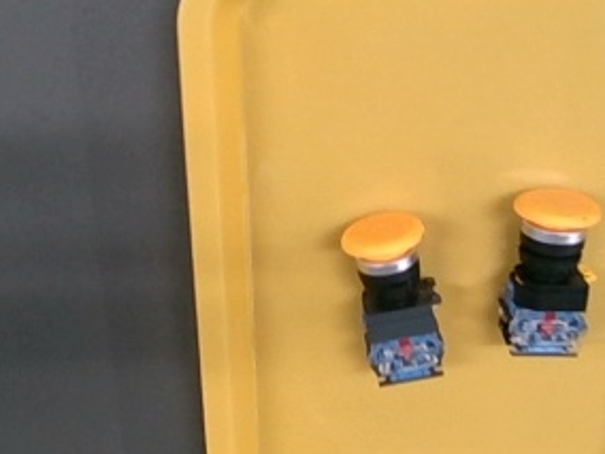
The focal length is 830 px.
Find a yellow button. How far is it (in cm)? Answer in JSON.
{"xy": [380, 237], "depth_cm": 38.3}
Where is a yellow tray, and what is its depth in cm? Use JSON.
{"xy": [433, 77], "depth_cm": 38.1}
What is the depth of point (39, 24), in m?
0.382
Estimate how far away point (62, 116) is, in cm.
39.6
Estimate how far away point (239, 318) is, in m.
0.409
